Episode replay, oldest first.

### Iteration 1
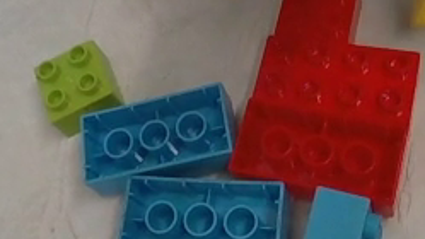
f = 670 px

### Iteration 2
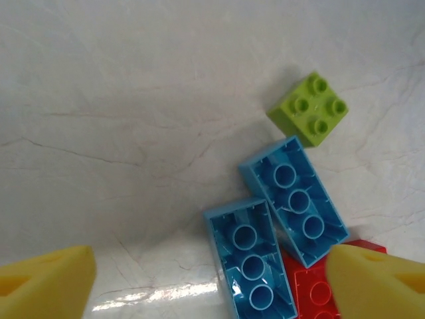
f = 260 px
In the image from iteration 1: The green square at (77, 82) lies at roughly 0.298m from the camera.
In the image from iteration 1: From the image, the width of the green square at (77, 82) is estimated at 0.033m.
